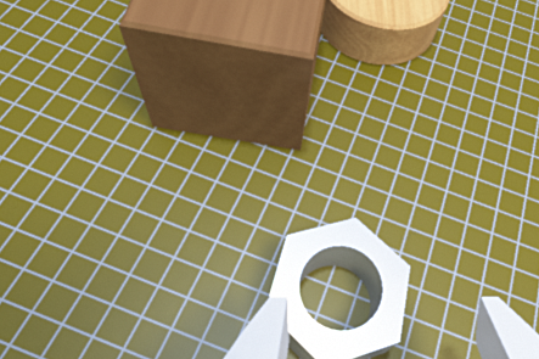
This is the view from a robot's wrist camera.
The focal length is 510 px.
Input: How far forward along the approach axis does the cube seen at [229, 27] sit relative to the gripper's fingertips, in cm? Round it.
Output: 3 cm
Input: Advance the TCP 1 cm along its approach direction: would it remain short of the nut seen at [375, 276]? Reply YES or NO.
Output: YES
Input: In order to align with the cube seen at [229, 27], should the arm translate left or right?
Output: left
